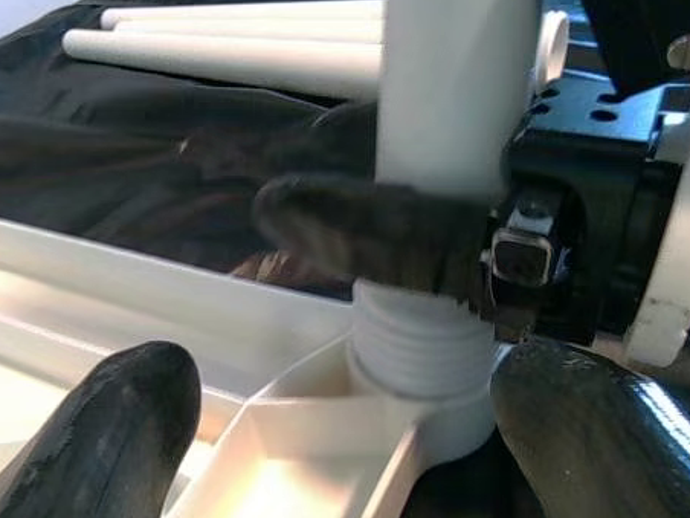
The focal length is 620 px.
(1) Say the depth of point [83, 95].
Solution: 44.1cm.
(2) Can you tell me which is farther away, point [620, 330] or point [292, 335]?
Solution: Point [292, 335].
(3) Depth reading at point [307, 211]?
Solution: 16.2cm.
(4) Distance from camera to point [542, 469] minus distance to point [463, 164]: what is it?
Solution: -6.7cm.
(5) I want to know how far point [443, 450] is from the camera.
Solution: 18.9cm.
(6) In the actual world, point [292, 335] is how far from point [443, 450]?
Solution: 6.5cm.
